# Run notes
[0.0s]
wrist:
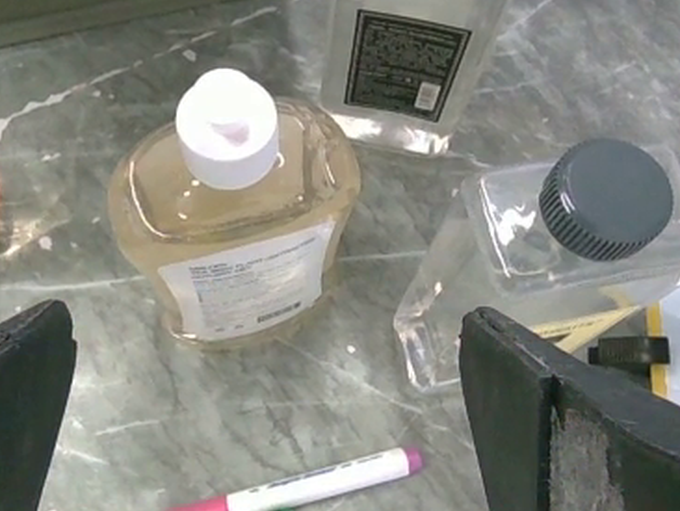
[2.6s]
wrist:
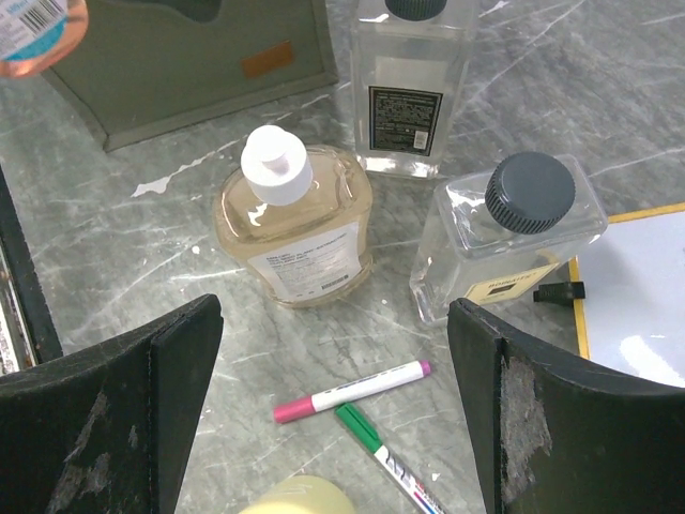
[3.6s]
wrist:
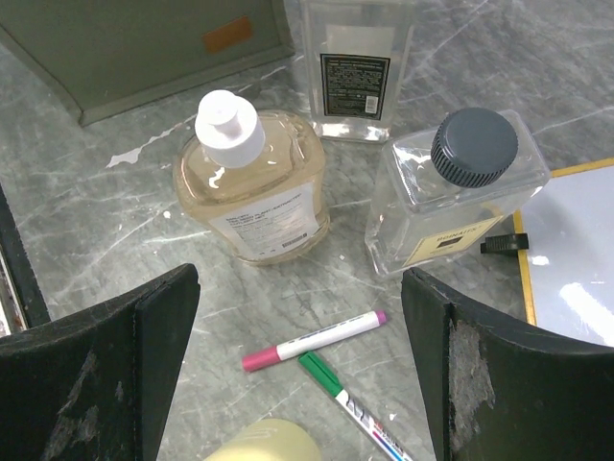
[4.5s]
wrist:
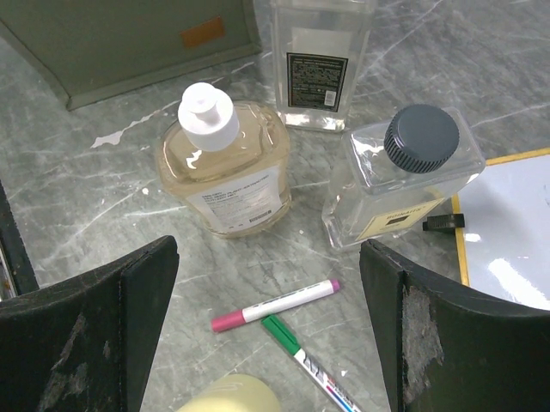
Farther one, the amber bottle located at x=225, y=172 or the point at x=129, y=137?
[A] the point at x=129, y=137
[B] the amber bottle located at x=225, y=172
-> A
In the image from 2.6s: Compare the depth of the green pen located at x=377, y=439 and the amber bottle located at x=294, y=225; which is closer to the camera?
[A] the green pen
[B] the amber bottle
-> B
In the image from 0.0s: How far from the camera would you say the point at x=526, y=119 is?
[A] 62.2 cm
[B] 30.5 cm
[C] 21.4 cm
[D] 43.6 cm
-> D
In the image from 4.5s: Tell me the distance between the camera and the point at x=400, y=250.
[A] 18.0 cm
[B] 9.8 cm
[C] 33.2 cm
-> C
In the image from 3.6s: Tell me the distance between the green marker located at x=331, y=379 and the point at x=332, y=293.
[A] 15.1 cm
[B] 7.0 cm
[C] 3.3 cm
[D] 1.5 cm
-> B
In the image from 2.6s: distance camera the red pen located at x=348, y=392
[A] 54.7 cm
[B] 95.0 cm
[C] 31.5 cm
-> C
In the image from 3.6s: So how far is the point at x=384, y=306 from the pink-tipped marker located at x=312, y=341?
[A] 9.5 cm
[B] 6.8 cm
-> B
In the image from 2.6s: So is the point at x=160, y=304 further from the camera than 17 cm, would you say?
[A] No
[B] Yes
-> B
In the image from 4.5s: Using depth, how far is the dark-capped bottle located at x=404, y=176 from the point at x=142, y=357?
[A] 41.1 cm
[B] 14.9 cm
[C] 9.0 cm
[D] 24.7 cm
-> B
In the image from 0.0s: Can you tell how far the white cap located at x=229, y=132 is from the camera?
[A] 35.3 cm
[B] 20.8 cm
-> B
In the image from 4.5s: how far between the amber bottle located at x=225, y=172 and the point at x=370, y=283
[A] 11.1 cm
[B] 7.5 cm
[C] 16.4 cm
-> A
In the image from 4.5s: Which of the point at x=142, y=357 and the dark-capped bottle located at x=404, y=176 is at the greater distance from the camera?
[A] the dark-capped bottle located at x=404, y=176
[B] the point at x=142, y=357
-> A
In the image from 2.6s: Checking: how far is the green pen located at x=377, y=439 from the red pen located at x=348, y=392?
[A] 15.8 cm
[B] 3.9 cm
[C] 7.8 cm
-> B
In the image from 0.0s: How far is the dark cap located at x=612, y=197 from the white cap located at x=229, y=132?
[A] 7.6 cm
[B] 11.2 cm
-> B
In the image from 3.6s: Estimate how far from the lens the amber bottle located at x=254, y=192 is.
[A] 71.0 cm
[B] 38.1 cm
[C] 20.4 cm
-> C
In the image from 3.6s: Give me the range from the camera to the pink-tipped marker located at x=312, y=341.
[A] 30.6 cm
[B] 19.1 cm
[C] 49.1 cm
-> A
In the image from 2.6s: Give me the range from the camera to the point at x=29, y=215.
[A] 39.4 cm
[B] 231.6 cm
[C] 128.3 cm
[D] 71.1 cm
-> A
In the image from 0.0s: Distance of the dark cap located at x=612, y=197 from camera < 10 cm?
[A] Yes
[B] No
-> B
